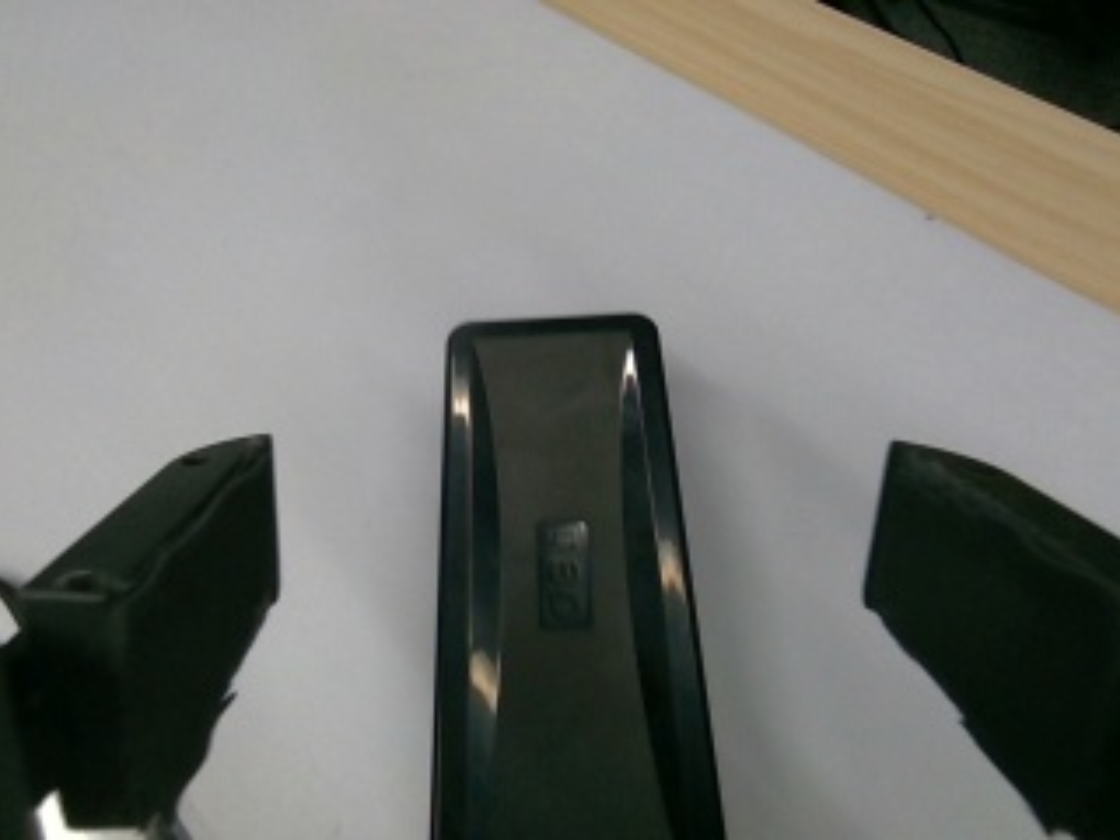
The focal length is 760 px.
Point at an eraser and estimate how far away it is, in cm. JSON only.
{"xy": [568, 579], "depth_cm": 14.3}
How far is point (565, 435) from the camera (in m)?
0.158
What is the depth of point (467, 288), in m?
0.217
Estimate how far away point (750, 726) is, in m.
0.154
